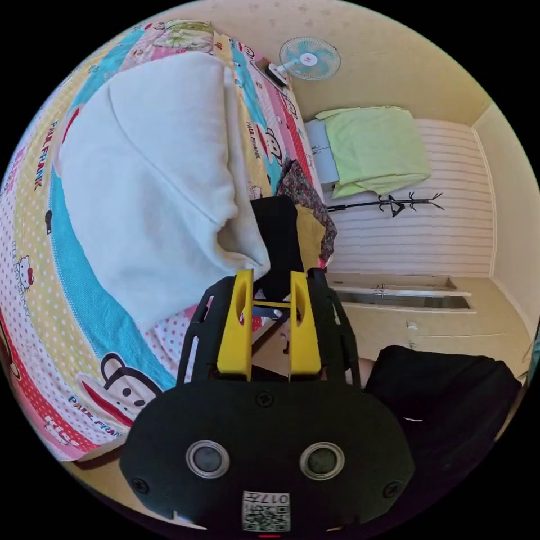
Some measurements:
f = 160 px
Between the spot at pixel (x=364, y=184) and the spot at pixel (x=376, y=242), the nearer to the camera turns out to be the spot at pixel (x=364, y=184).
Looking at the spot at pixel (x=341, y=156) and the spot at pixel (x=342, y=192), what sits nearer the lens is the spot at pixel (x=341, y=156).
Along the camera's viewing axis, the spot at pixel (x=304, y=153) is 0.8 m out.
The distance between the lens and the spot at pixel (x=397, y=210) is 1.6 m.
